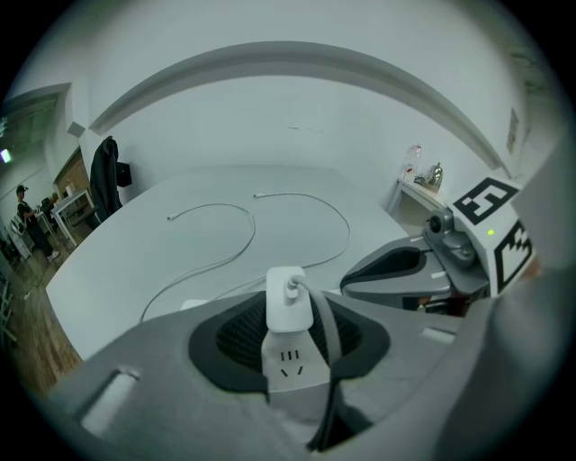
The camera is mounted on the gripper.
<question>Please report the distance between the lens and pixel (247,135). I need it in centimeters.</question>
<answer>Approximately 81.2 cm.</answer>
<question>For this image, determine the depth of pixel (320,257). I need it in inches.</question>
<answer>Approximately 9.4 in.</answer>
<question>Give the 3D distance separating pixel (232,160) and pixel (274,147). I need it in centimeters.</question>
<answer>Approximately 33.2 cm.</answer>
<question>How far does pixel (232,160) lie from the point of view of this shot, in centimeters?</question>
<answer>Approximately 91.2 cm.</answer>
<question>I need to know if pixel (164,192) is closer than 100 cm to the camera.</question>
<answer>Yes.</answer>
